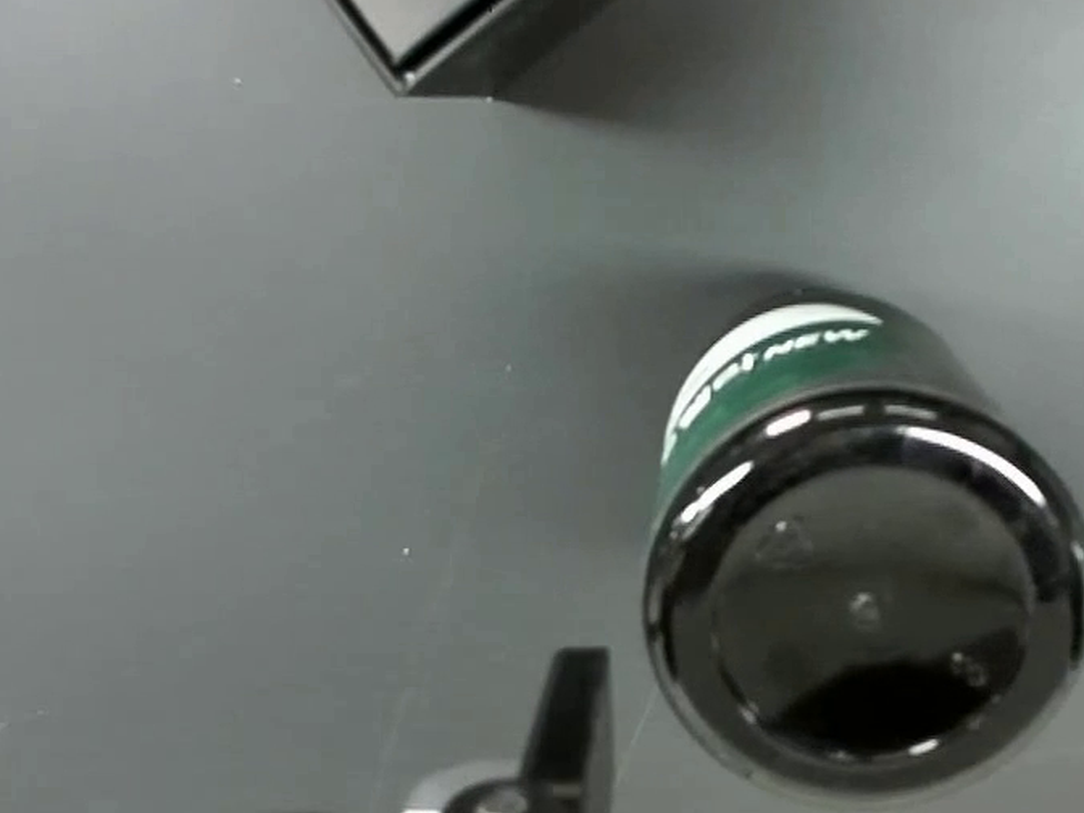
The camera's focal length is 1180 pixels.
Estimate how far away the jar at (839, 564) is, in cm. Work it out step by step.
Actual size ≈ 6.1 cm
Opposite edges: (677, 707), (1001, 423)
Apparent size = √((1001 − 677)² + (707 − 423)²) = 431 px
Distance = focal length × actual size ÷ apparent size = 1180 × 6.1 ÷ 431 = 16.7 cm
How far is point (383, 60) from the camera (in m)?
0.176
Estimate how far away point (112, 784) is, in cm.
31.2
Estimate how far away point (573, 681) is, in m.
0.144
